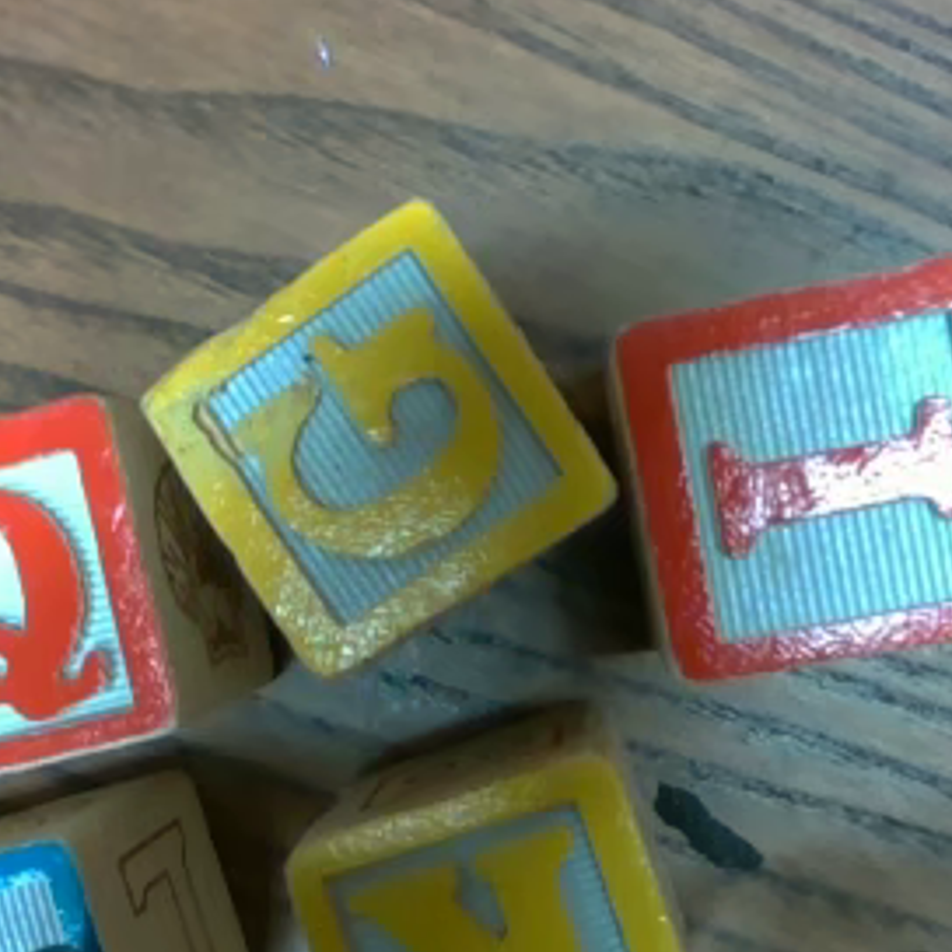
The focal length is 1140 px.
Set the gripper width for the yellow block at (369, 428): how wide is it? [centimetres] Tell me briefly.
2.9cm wide.
distance from camera to the yellow block at (369, 428)? [centimetres] Tell me briefly.
Close to 9.1cm.
